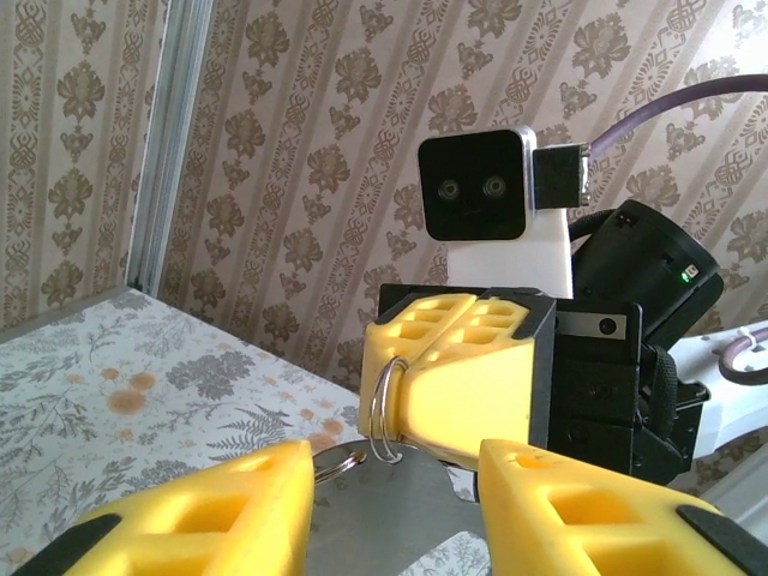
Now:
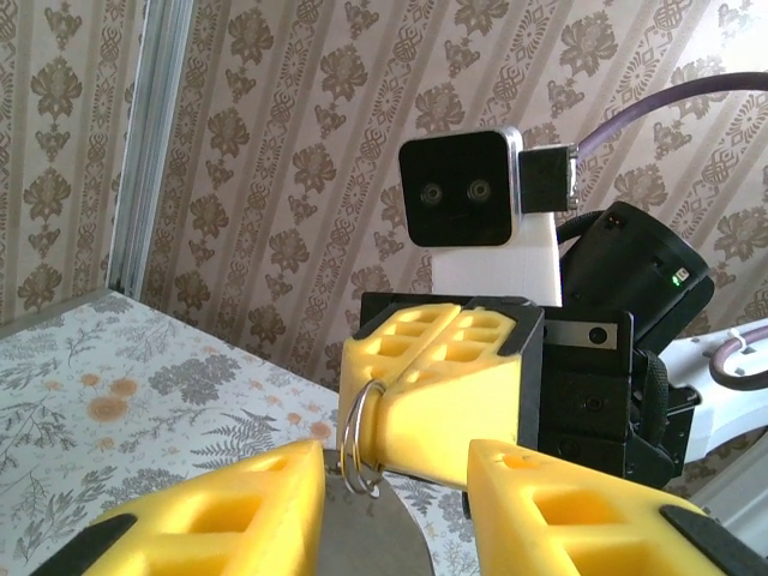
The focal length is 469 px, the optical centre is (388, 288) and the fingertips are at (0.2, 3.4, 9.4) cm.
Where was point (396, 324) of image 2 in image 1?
[415, 311]
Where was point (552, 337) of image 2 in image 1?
[563, 328]
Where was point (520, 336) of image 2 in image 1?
[533, 322]
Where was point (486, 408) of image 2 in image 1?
[500, 388]
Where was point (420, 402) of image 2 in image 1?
[440, 379]
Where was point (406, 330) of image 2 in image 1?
[425, 316]
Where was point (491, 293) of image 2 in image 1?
[505, 284]
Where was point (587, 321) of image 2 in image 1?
[597, 312]
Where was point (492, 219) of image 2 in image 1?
[506, 214]
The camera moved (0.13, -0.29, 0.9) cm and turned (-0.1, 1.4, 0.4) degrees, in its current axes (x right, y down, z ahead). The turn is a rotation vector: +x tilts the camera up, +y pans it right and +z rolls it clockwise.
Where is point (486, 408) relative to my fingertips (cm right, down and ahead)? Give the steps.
In image 1: (500, 388)
Lens distortion: small
Without the rotation = (500, 388) rotated by (0.1, -1.4, -0.4) degrees = (489, 386)
Disparity in y = 386 − 408 = -22 px
Pixels from centre = 386 − 288 = 98 px
Depth = (focal length × move down − pixels from centre × move ahead) / disparity = (469 × (-0.29) − 98 × 0.9) / (-22) = (-136.01 − 88.2) / (-22) = -224.21 / (-22) = 10.2 cm
Right of the camera = (x − centre x) × depth / focal length = (486 − 388) × 10.2 / 469 = 2.1 cm
Down from the camera = (y − centre y) × depth / focal length = (408 − 288) × 10.2 / 469 = 2.6 cm
Offset = (right, down, depth) − fingertips = (2.1, 2.6, 10.2) − (0.2, 3.4, 9.4) = (1.9, -0.8, 0.8) cm
Between the fingers? maybe
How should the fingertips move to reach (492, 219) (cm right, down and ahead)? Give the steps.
In image 1: (506, 214)
Lens distortion: small
Without the rotation = (506, 214) rotated by (0.1, -1.4, -0.4) degrees = (493, 213)
Disparity in y = 213 − 219 = -6 px, too small to triangulate
Estimated depth ≈ 17.0 cm
Right of the camera = (x − centre x) × depth / focal length = (492 − 388) × 17.0 / 469 = 3.8 cm
Down from the camera = (y − centre y) × depth / focal length = (219 − 288) × 17.0 / 469 = -2.5 cm
Offset = (right, down, depth) − fingertips = (3.8, -2.5, 17.0) − (0.2, 3.4, 9.4) = (3.6, -5.9, 7.6) cm
Between the fingers? no
